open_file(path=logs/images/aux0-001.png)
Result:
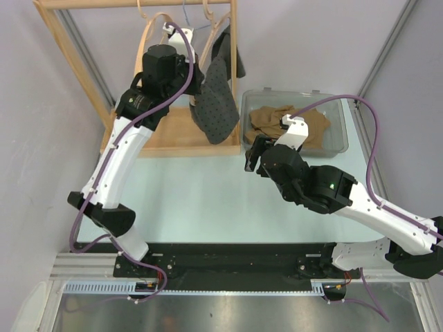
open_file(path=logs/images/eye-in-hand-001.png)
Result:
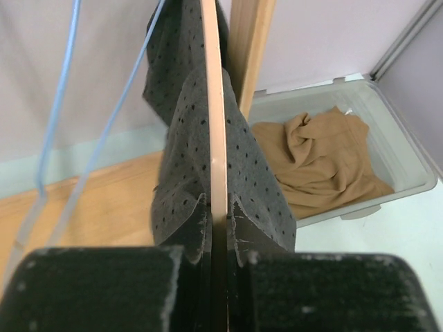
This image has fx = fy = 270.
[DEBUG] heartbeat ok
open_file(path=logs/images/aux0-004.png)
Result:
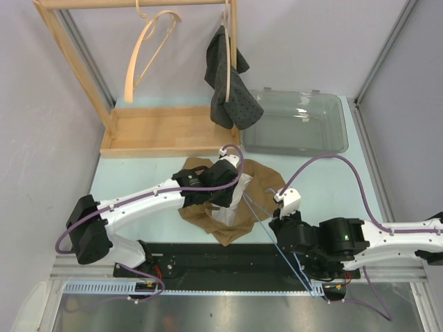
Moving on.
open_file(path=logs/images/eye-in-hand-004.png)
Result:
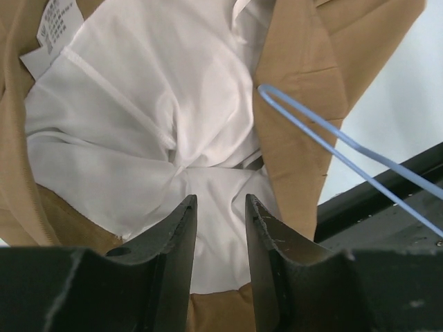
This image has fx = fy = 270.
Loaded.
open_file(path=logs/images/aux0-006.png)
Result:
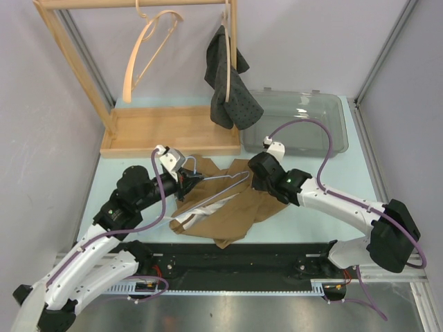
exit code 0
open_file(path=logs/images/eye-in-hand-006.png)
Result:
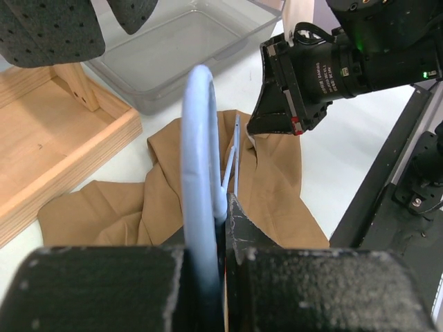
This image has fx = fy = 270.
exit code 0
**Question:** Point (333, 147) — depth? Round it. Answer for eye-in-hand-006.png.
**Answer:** 20 inches

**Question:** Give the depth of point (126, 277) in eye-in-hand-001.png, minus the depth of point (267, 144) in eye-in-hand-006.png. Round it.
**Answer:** -17 inches

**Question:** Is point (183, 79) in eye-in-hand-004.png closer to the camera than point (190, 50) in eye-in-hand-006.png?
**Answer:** yes

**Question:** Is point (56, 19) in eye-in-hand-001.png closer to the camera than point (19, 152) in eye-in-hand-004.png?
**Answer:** no

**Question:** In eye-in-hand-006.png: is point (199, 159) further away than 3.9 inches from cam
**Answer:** no

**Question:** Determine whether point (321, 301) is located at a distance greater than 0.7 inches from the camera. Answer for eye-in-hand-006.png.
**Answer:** yes

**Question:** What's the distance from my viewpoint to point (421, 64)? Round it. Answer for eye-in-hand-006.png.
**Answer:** 8 inches

